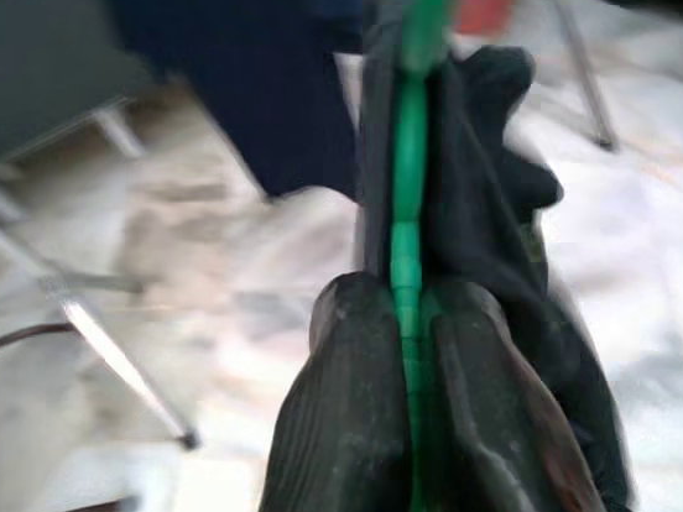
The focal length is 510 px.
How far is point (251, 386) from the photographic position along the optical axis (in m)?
0.944

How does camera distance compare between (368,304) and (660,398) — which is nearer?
(368,304)

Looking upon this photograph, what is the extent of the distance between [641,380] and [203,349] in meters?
0.806

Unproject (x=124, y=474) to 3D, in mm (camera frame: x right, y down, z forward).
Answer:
(-385, 389, 902)

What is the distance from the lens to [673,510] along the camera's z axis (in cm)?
66.8

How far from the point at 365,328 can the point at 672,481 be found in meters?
0.843

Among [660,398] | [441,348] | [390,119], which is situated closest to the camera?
[441,348]

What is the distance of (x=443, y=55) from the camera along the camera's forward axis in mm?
94

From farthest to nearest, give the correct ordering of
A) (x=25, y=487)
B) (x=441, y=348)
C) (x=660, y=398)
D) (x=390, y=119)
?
(x=25, y=487), (x=660, y=398), (x=390, y=119), (x=441, y=348)

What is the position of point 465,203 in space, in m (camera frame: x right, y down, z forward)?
(0.027, -0.011, 0.105)

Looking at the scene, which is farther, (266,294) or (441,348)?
(266,294)

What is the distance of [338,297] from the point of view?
0.080 m

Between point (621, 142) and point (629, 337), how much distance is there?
48.5cm

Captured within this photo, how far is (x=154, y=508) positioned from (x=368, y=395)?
3.115 feet

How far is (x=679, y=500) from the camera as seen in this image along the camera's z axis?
0.674 metres

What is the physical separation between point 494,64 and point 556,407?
86mm

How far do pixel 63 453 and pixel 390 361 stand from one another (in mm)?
1093

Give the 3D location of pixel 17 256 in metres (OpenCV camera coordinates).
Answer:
(-0.498, 0.001, 0.794)

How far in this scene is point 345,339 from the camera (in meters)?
0.068

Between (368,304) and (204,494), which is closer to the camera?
(368,304)

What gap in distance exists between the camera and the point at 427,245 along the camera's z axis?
0.107 meters

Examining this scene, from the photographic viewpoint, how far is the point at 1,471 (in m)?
0.963

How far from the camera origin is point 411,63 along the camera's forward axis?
0.094 m
